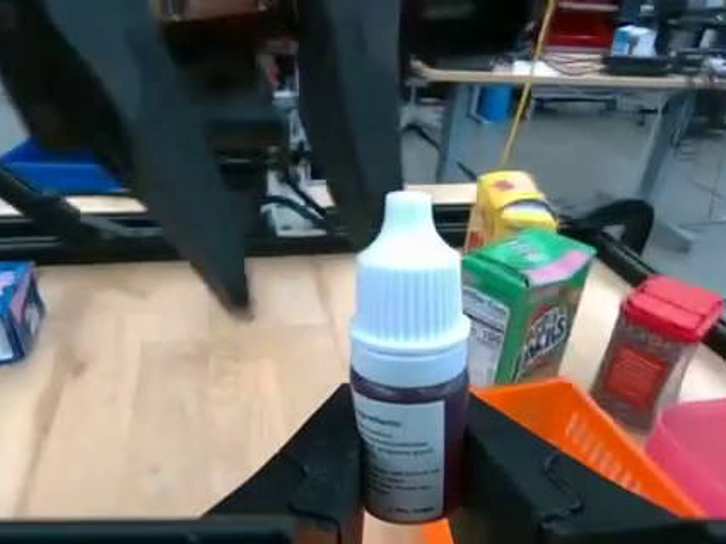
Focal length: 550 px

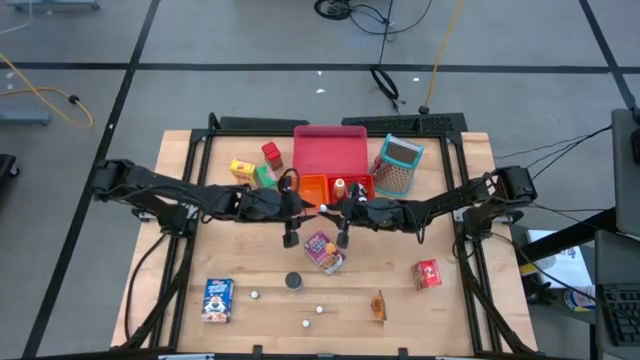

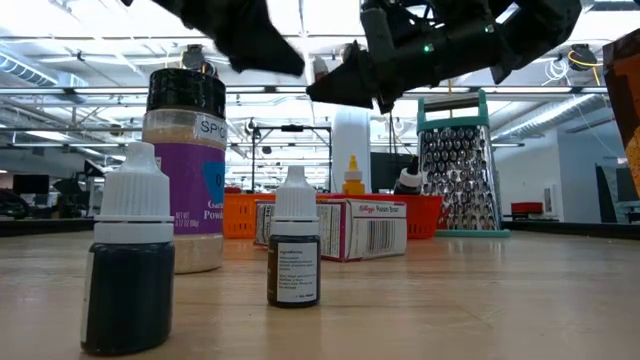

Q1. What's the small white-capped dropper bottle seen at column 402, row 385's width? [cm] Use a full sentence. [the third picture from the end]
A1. A gripper closing on the small white-capped dropper bottle seen at column 402, row 385 needs an opening of about 1.7 centimeters.

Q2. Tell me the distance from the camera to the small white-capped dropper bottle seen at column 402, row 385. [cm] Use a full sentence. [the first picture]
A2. The camera is separated from the small white-capped dropper bottle seen at column 402, row 385 by 7.7 centimeters.

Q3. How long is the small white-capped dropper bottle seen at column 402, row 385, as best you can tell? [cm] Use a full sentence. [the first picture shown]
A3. Measured end to end, the small white-capped dropper bottle seen at column 402, row 385 is approximately 4.9 centimeters.

